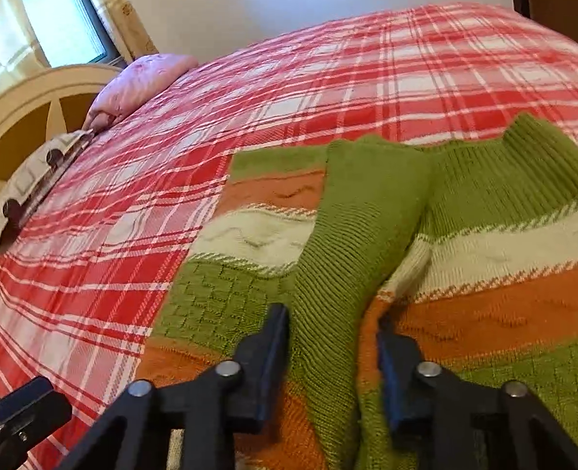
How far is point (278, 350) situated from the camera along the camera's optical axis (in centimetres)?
9.2

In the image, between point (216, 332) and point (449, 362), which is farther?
point (216, 332)

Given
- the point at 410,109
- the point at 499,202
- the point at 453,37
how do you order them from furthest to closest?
1. the point at 453,37
2. the point at 410,109
3. the point at 499,202

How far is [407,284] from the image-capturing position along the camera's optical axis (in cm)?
11.3

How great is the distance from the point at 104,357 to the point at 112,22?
1870mm

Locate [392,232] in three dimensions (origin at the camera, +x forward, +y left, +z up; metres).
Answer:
(0.122, -0.044, 0.001)

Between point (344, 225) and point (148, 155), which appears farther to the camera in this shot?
point (148, 155)

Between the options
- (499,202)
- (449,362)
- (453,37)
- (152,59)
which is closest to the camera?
(449,362)

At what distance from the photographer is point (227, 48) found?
1.752m

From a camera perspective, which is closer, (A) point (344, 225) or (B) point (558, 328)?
(B) point (558, 328)

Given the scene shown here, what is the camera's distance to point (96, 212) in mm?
377

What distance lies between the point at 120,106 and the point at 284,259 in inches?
45.95

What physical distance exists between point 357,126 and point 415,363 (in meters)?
0.220

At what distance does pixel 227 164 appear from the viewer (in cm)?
28.5

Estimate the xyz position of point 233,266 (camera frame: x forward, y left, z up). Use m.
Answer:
(0.149, 0.028, -0.016)

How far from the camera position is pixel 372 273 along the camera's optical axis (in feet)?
0.366

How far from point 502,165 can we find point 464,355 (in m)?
0.112

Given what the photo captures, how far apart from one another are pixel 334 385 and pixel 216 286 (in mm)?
77

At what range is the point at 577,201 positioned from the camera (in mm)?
94

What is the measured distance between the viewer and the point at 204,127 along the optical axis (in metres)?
0.405

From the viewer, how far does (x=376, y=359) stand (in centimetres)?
9.1

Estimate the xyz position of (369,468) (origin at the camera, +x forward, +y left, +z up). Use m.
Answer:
(0.073, -0.024, -0.077)

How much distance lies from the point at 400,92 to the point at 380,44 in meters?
0.247
